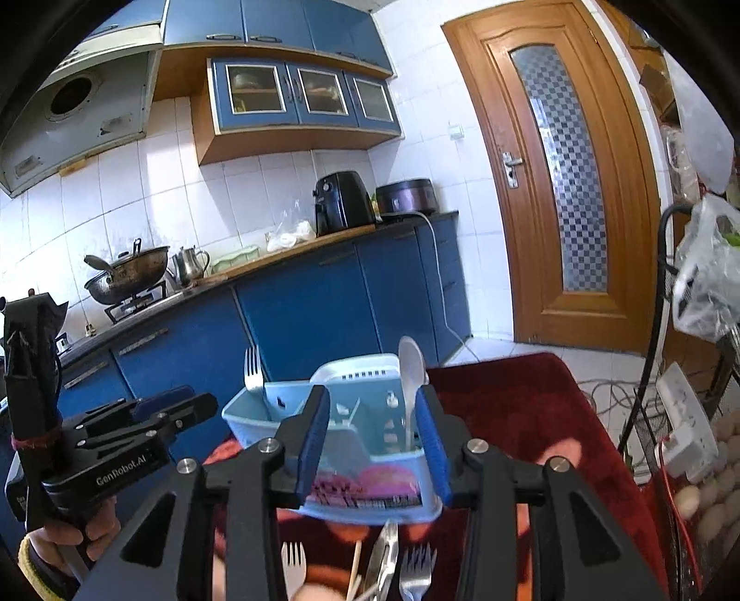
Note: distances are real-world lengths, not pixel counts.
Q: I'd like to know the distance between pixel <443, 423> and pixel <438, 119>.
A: ~167.2 centimetres
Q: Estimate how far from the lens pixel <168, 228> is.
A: ~91.2 centimetres
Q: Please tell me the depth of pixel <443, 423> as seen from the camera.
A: ~9.2 centimetres
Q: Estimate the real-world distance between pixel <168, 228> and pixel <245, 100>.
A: ~60.9 centimetres
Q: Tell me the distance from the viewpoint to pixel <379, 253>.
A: ~107.7 centimetres
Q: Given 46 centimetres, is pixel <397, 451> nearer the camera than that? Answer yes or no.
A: Yes
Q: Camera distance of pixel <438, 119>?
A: ~125.3 centimetres
